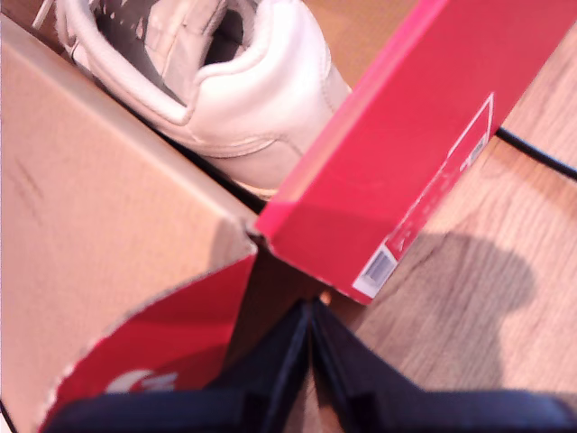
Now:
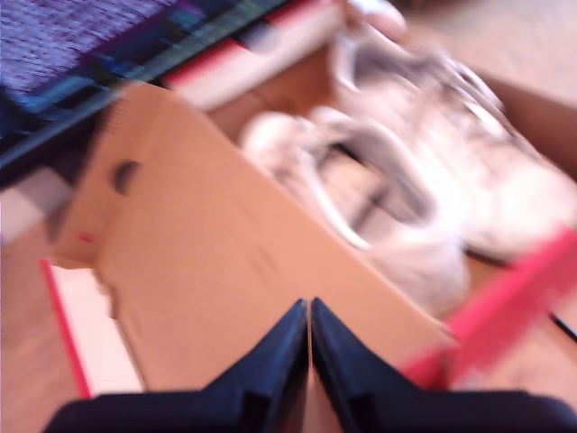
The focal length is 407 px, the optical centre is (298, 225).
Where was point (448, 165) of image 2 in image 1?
out of view
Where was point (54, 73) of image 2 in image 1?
out of view
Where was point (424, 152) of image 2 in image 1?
out of view
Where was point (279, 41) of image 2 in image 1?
out of view
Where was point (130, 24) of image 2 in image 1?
out of view
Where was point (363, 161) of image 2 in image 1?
out of view
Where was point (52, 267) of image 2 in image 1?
out of view
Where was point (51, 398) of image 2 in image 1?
out of view
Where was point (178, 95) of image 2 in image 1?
out of view
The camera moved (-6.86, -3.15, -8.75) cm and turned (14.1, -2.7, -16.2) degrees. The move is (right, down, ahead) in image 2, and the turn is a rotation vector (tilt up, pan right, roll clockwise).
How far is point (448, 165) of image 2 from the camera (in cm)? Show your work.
Match in image 1: out of view, so can't triangulate
Depth by eye ≈ 31.3 cm
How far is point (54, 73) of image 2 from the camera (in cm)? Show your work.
Match in image 1: out of view, so can't triangulate
Depth by eye ≈ 35.7 cm
